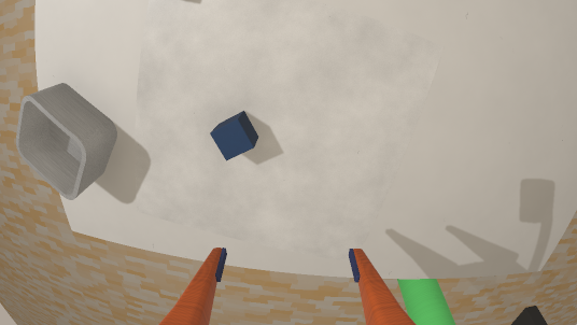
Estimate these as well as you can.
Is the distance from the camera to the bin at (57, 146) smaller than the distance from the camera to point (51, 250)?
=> Yes.
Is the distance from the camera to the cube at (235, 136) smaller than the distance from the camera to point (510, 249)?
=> Yes.
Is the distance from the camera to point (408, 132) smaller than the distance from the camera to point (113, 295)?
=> Yes.
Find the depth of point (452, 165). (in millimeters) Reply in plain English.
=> 278 mm, roughly.
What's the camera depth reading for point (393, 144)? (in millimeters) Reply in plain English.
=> Depth: 273 mm.
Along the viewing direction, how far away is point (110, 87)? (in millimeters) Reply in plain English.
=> Depth: 260 mm.
